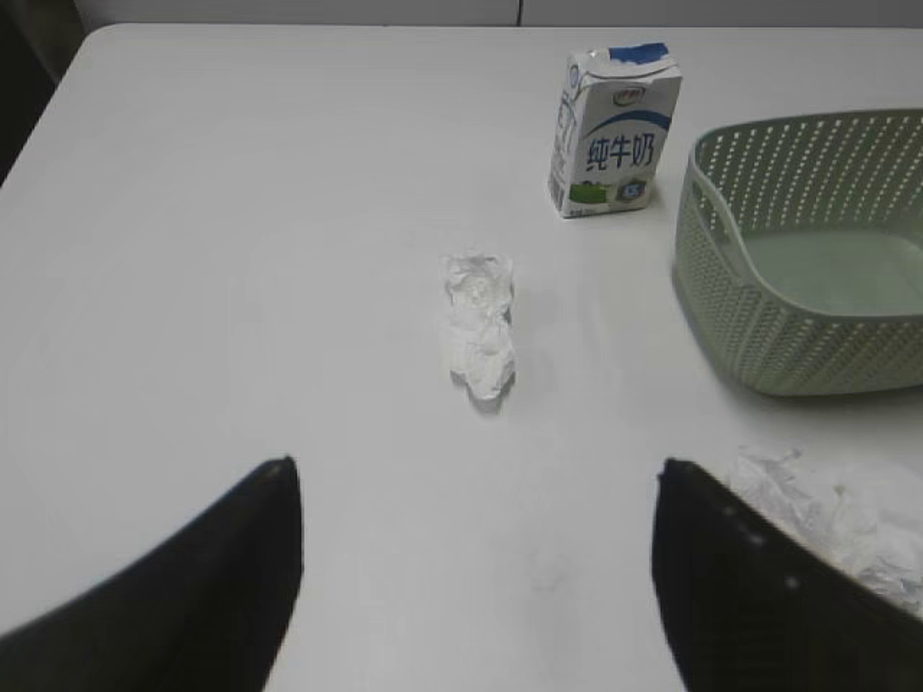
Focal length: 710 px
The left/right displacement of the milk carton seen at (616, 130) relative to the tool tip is 9.3 cm right.
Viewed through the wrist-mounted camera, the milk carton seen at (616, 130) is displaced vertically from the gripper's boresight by 2.5 cm up.
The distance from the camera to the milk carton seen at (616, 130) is 44.7 cm.
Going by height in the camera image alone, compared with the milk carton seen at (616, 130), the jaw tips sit lower.
